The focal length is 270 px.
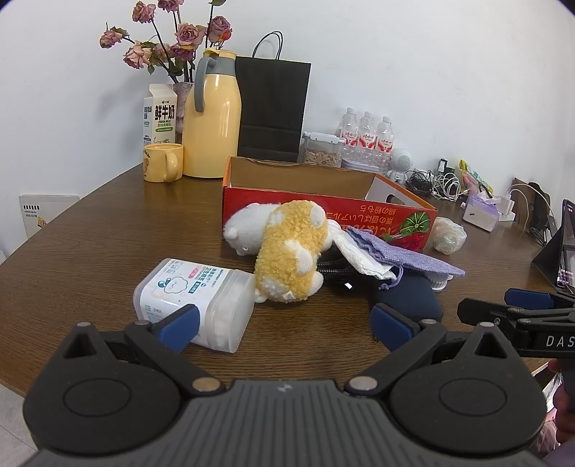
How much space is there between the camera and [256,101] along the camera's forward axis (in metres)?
0.667

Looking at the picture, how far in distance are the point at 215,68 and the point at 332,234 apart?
1.625ft

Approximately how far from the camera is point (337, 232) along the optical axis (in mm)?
285

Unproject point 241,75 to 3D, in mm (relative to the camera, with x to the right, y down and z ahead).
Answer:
(-122, -454, 636)

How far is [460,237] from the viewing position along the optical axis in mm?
376

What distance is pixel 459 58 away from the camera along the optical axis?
0.693 m

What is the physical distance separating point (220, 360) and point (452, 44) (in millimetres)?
1184

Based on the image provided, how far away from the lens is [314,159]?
0.731 meters

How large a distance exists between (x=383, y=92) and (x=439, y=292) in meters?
0.742

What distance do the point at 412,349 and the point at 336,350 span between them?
0.149 metres

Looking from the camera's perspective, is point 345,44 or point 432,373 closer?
point 432,373

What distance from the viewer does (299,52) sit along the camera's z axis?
0.693 m

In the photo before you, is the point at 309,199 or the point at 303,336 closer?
the point at 303,336

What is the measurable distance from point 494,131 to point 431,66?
0.421m

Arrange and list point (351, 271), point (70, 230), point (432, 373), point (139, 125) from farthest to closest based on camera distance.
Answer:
1. point (139, 125)
2. point (70, 230)
3. point (351, 271)
4. point (432, 373)

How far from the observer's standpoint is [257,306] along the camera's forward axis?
24.5 cm

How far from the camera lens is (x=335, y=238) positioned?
0.271m

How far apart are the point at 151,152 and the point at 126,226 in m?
0.244

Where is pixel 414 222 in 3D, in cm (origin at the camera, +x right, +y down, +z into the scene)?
(19.9, -2.6, 38.2)

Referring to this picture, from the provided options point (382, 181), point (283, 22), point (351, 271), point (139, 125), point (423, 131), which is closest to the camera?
point (351, 271)

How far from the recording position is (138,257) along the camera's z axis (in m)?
0.285

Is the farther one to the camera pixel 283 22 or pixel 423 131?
pixel 423 131

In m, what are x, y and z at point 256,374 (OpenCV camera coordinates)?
(-0.021, 0.097, 0.177)
